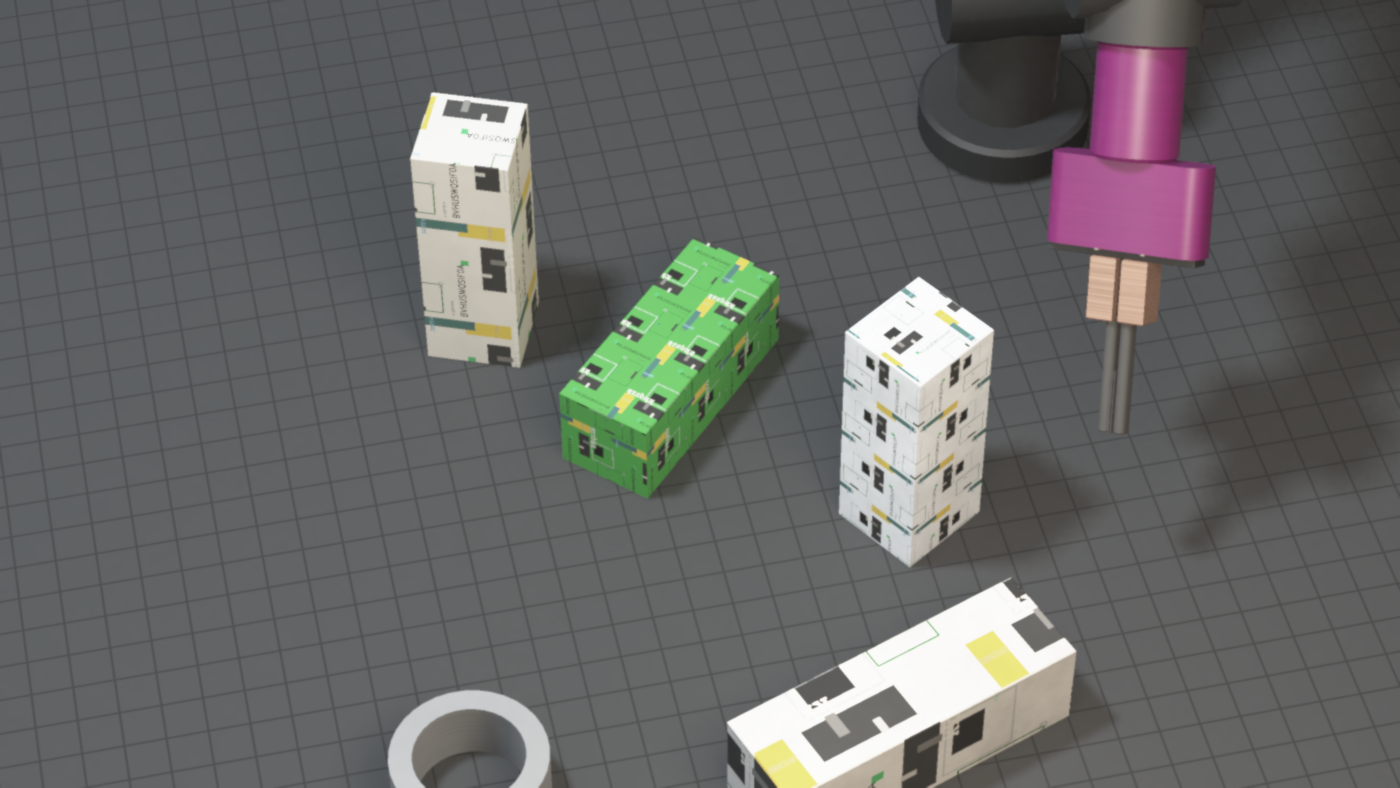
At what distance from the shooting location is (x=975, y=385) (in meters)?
2.520

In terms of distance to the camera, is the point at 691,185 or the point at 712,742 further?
the point at 691,185

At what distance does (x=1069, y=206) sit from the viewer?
2.491 metres

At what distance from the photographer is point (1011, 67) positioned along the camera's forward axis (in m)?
2.799

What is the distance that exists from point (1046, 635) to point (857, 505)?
0.662 feet

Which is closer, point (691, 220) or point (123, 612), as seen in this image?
point (123, 612)

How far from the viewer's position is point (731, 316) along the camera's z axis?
266.7 cm

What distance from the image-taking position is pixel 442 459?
2.673m

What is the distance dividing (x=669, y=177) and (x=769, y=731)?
593 mm

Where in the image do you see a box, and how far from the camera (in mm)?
(914, 420), 2489 mm

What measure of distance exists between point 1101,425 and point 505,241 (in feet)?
1.469

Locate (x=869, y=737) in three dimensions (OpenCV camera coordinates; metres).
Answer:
(0.111, 0.225, 2.416)

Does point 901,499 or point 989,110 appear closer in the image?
point 901,499

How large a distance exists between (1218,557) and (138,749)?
76.5 cm

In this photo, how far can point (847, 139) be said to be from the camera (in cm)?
288.9

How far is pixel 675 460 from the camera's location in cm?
266.4

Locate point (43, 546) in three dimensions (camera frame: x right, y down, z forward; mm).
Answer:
(-466, 108, 2621)

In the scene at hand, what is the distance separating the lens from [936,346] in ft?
8.144
